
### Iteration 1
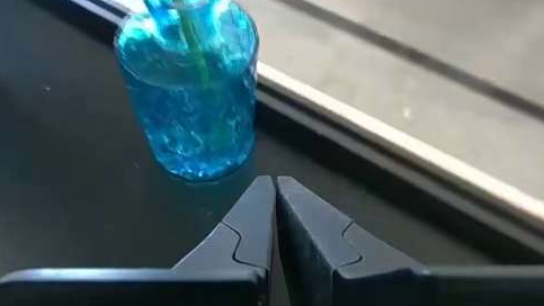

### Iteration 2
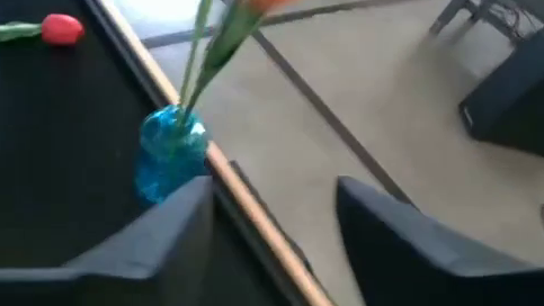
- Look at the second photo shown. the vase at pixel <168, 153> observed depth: 31.6 cm
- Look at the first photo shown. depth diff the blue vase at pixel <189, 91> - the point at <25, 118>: -8.0 cm
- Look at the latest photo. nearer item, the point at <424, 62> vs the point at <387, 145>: the point at <387, 145>
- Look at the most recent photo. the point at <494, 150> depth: 204.1 cm
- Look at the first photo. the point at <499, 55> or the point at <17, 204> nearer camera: the point at <17, 204>
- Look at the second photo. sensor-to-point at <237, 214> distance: 37.5 cm
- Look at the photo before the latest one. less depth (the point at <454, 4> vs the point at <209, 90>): the point at <209, 90>
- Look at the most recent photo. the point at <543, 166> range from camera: 210.7 cm
